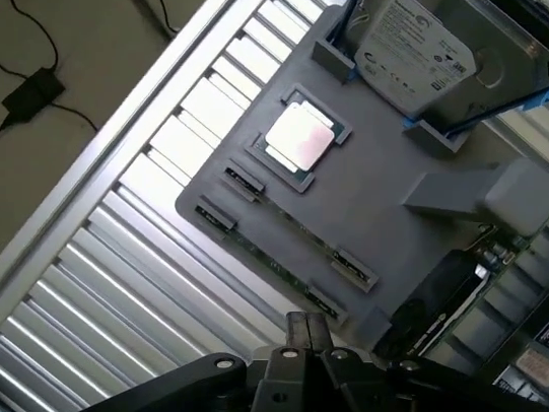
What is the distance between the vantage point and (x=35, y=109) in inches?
45.58

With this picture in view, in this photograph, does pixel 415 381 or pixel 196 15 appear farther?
pixel 196 15

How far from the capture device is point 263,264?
32.2cm

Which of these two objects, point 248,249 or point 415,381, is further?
point 248,249

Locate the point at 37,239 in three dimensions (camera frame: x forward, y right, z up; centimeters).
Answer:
(33.2, -20.0, -2.9)

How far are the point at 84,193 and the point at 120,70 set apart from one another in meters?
0.96

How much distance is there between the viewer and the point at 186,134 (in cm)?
32.5

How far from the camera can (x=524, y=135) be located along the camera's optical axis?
0.33m

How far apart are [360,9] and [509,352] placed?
28.1 cm

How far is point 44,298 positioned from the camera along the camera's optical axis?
329mm

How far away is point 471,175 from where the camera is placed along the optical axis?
22.6 cm

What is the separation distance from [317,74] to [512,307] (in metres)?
0.25

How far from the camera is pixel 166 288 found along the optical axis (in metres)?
0.33

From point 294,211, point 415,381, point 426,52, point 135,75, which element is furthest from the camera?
point 135,75

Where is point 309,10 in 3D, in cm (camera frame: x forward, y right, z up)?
(32.3, 2.8, 15.8)

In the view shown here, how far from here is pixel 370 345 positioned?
28.7cm

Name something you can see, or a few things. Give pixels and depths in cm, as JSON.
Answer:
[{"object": "square processor chip", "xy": [299, 140], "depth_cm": 30.3}, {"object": "grey holder", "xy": [374, 200], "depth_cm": 31.8}, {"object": "silver hard drive", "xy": [426, 45], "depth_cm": 21.5}, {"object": "ram", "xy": [277, 263], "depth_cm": 32.0}, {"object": "floor adapter", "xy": [31, 92], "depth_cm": 115.6}]

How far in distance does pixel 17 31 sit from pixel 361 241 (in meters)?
1.30
